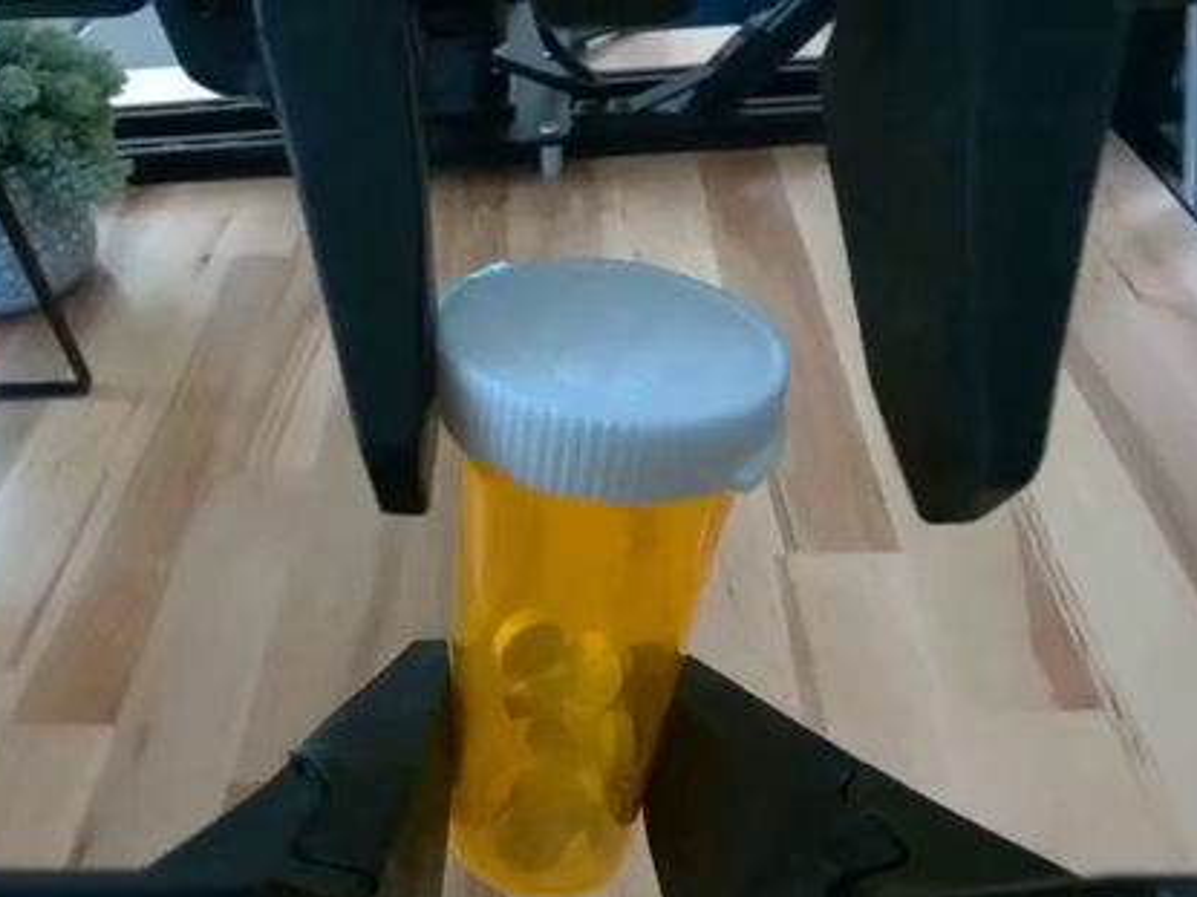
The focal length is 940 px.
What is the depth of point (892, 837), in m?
0.06
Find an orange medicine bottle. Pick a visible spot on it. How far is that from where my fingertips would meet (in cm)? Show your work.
Where the fingertips would meet: at (560, 691), depth ~ 11.0 cm
Orange medicine bottle: at (612, 364), depth ~ 7.1 cm
Ahead = object depth - fingertip depth = 7.1 - 11.0 = -3.9 cm
Right of the fingertips ~ 0.0 cm
Down from the fingertips ~ -3.1 cm
Straight-line distance = sqrt(ahead**2 + right**2 + down**2) = sqrt((-3.9)**2 + 0.0**2 + (-3.1)**2) = 5.0 cm
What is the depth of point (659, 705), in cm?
8.8
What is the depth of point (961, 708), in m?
0.28
